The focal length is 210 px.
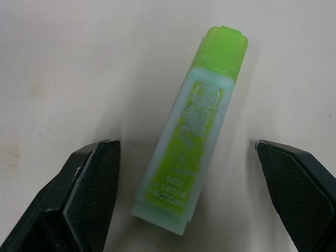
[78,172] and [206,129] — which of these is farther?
[206,129]

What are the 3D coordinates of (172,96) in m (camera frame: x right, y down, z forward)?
(0.004, -0.015, 0.106)

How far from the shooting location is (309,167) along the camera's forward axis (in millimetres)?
67

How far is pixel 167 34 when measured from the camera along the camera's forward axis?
0.405 feet

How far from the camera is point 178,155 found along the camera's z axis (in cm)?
8.5

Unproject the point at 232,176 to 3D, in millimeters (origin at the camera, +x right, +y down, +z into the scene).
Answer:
(32, 24, 97)

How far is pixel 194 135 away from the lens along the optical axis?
0.291 feet

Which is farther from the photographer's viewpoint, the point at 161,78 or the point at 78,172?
the point at 161,78

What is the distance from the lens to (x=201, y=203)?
91 millimetres

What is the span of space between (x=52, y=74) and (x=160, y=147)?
75mm

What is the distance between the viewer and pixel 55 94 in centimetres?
10.8

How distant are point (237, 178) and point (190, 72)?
0.183 ft

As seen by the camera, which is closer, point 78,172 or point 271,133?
point 78,172

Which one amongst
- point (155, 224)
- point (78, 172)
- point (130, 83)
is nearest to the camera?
point (78, 172)

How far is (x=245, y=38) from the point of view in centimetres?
11.0

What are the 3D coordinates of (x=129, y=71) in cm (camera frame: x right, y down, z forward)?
(-2.0, -3.0, 11.4)

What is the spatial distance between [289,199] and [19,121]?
4.87 inches

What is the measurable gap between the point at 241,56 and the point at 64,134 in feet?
0.317

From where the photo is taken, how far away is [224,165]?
0.098m

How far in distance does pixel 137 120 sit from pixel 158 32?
2.32 inches

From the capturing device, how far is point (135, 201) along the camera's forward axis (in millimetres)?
80

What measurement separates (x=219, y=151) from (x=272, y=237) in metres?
0.044

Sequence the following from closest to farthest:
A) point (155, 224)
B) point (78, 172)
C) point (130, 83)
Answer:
point (78, 172)
point (155, 224)
point (130, 83)
